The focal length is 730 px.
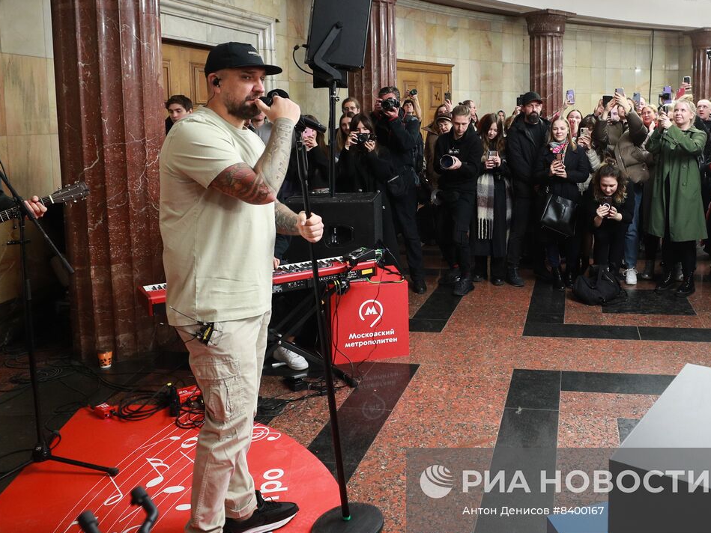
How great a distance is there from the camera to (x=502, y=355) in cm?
480

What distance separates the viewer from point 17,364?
502 centimetres

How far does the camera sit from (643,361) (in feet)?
15.0

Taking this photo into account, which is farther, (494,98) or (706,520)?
(494,98)

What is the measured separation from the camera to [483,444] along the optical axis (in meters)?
3.43

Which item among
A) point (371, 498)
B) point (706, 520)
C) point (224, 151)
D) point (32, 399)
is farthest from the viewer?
point (32, 399)

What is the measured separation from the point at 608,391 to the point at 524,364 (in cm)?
64

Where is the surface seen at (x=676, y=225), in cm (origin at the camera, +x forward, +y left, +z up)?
(623, -282, 36)

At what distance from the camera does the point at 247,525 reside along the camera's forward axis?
270 centimetres

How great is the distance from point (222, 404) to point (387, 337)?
240 centimetres

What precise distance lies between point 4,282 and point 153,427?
235cm

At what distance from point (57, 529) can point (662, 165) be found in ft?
18.2

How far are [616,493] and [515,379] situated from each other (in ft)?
11.0

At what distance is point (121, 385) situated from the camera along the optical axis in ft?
14.8

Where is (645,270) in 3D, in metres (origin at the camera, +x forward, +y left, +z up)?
(7.16, -2.91, -0.04)

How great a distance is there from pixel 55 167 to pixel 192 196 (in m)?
4.14

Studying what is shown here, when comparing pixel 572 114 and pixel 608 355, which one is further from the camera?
pixel 572 114

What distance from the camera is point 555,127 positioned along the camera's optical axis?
21.9 ft

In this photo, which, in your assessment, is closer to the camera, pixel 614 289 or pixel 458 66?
pixel 614 289

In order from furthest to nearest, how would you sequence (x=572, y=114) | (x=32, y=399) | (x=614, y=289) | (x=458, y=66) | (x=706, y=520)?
(x=458, y=66) → (x=572, y=114) → (x=614, y=289) → (x=32, y=399) → (x=706, y=520)

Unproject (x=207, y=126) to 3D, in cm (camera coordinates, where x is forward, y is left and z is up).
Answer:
(229, 45, 43)

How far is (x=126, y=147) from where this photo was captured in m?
4.82

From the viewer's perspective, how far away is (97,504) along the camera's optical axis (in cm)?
302
